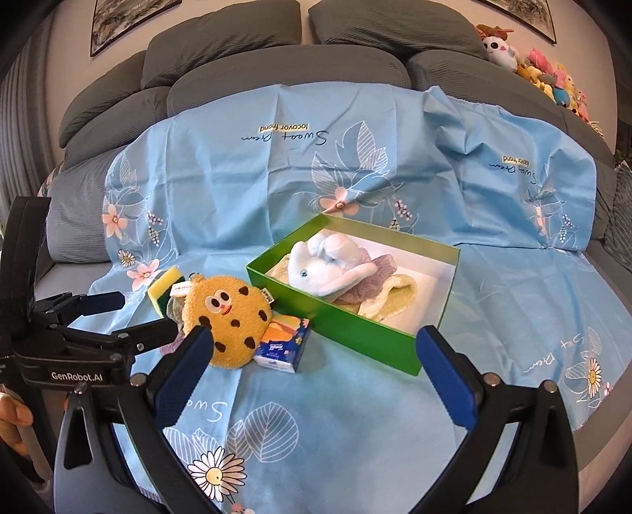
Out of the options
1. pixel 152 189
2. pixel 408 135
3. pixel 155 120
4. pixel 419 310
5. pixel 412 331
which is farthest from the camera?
pixel 155 120

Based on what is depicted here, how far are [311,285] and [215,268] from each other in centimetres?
27.9

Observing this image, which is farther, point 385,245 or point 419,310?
point 385,245

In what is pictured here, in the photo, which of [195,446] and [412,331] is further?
[412,331]

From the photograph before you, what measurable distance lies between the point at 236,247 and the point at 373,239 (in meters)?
0.293

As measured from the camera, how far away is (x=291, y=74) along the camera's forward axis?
48.6cm

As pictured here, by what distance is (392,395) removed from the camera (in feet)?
0.771

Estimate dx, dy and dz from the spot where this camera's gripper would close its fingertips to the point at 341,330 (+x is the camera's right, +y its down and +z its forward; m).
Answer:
(0.028, 0.052, 0.158)

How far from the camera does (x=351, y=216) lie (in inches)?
18.58

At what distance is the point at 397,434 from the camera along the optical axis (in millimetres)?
196

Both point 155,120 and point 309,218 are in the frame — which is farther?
point 155,120

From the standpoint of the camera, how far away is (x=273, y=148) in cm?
42.8

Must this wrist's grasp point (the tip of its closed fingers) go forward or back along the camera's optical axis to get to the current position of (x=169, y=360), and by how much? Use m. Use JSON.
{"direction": "back", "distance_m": 0.056}

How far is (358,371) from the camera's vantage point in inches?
10.54

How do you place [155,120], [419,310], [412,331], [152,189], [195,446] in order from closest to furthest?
[195,446] < [412,331] < [419,310] < [152,189] < [155,120]

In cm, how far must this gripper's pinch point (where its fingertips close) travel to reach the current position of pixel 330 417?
16.5

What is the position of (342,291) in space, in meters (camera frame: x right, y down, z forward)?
(0.029, 0.039, 0.283)

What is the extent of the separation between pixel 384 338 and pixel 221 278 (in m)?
0.221

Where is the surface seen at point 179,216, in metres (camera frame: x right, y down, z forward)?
(-0.318, -0.098, 0.489)

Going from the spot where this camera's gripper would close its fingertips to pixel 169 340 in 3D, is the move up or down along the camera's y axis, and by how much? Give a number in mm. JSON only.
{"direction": "down", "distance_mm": 21}

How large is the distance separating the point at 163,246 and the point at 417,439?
25.45 inches

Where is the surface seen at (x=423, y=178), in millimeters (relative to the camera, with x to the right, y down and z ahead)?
(218, -163, 445)

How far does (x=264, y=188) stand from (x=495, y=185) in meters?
0.502

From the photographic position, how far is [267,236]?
49.5cm

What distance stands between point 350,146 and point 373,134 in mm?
51

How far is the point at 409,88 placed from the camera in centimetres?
50.2

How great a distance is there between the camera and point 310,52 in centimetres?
48.1
